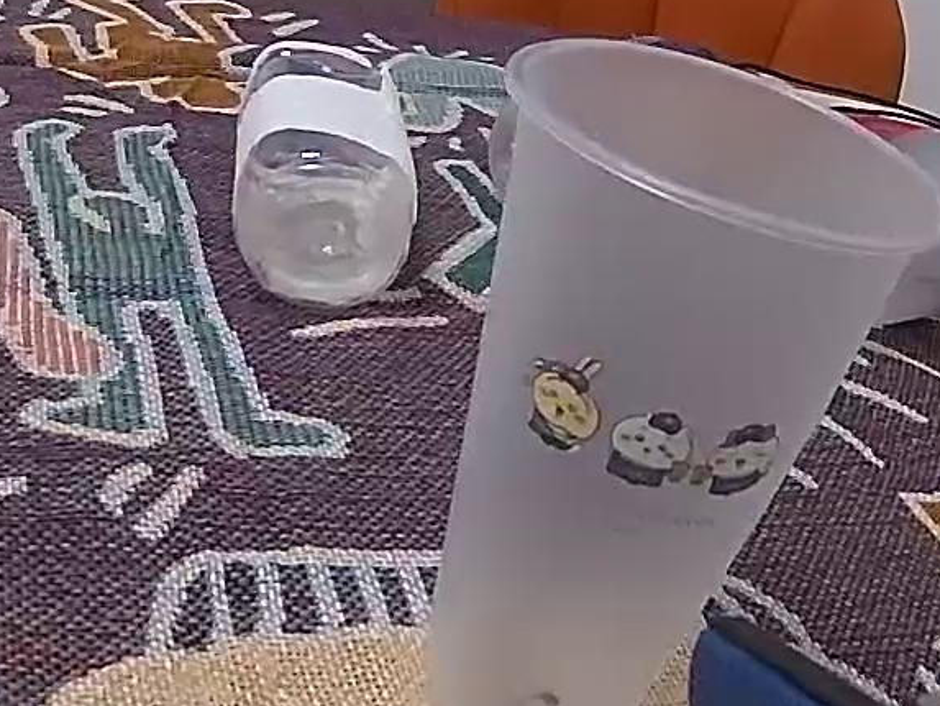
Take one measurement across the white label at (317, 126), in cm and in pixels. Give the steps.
Actual size ≈ 5.9 cm
Edge pixels: (238, 127), (402, 125)
Size in pixels = √((402 − 238)² + (127 − 125)²) = 164 px
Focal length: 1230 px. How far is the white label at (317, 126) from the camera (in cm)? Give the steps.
Distance = focal length × actual size ÷ size in pixels = 1230 × 5.9 ÷ 164 = 44.2 cm
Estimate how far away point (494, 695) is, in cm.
26.4
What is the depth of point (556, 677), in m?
0.254
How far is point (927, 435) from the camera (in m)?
0.427
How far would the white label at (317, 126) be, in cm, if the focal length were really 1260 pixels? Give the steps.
Distance = focal length × actual size ÷ size in pixels = 1260 × 5.9 ÷ 164 = 45.3 cm
